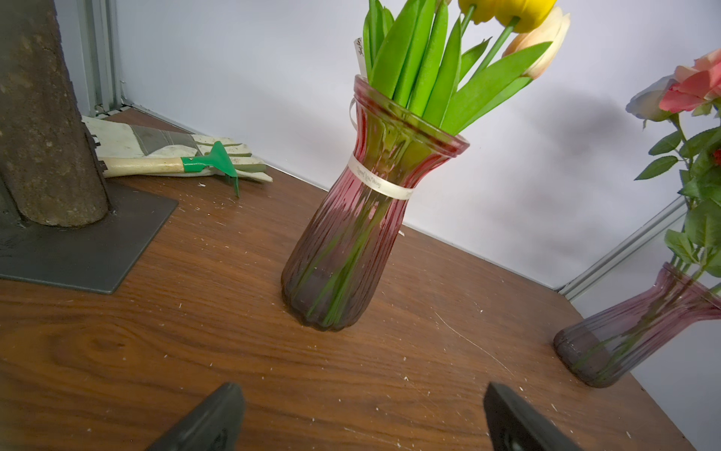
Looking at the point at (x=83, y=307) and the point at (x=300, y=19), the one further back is the point at (x=300, y=19).
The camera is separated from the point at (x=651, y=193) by 23.9 in.
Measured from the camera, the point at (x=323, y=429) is 8.3 in away.
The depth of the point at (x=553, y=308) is 25.8 in.
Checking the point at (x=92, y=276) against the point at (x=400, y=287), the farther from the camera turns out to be the point at (x=400, y=287).
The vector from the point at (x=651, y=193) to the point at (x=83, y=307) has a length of 40.0 in.
